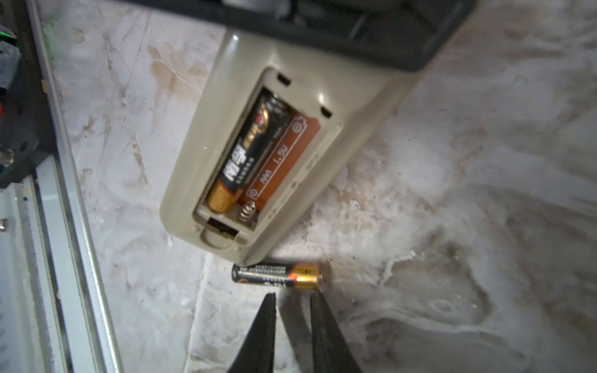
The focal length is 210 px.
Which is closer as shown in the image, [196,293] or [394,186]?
[394,186]

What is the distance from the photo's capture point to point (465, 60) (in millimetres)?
90

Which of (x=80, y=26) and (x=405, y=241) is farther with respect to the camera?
(x=80, y=26)

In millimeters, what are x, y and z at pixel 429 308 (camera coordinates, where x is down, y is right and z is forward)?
(47, 55, 85)

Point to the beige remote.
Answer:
(200, 145)

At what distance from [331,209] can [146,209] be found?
11.8 cm

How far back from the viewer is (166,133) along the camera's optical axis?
0.136 metres

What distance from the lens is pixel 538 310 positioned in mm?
75

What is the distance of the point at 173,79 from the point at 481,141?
17.2 centimetres

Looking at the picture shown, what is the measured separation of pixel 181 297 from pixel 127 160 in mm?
94

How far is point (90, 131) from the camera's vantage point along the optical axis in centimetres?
15.9

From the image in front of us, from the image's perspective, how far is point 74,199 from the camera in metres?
0.157

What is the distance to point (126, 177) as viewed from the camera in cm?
14.3

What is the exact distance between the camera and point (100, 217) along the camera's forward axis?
147 mm

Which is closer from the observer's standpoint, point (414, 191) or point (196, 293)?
point (414, 191)

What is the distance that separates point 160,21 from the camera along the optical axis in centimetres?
14.8

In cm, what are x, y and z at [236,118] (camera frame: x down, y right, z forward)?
(-1.7, -1.6, 5.9)

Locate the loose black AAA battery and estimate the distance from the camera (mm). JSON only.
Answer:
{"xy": [277, 277], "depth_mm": 97}

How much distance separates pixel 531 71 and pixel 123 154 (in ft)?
0.730
